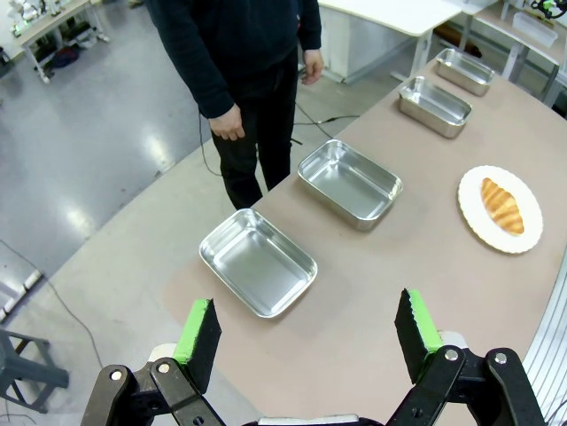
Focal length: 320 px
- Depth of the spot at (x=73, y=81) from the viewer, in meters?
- Approximately 2.691 meters
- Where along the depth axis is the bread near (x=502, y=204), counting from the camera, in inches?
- Approximately 22.0 inches
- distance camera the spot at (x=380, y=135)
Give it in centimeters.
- Approximately 72.2 centimeters
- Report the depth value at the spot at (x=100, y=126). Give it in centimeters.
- Approximately 219.3 centimeters
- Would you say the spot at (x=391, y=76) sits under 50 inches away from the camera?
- Nope
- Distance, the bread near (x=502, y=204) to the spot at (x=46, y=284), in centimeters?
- Approximately 211.1 centimeters
